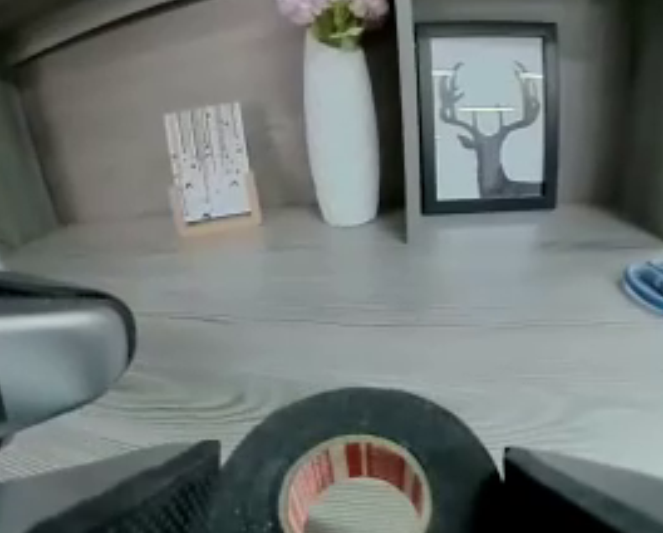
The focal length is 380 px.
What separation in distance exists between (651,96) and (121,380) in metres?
0.509

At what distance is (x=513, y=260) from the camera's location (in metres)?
0.293

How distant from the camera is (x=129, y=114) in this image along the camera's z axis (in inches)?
18.86

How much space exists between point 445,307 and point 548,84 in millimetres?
283

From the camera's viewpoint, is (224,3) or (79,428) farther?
(224,3)

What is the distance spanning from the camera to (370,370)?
0.203 m

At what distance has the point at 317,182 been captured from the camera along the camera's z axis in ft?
1.284

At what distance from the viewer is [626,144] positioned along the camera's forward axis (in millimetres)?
343

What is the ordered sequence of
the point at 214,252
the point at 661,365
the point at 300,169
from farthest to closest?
the point at 300,169 > the point at 214,252 > the point at 661,365

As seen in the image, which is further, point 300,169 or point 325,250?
point 300,169

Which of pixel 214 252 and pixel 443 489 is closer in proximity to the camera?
pixel 443 489

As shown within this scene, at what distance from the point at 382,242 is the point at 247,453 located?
28.1 cm

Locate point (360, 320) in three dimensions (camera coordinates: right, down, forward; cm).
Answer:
(1.9, 3.6, 24.6)

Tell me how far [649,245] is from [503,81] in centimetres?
21.9

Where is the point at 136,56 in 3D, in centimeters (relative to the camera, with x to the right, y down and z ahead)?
(-26.1, -27.6, 44.0)

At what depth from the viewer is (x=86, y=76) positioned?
0.464 m

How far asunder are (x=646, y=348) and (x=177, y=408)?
0.269 m

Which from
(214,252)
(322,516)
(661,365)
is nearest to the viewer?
(322,516)

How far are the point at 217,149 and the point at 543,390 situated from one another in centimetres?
40.4

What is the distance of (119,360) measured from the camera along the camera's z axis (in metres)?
0.093

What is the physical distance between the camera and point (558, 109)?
346 mm

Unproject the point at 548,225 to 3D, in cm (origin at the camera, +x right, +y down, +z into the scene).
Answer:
(22.0, -4.2, 34.9)

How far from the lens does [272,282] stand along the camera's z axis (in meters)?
0.309
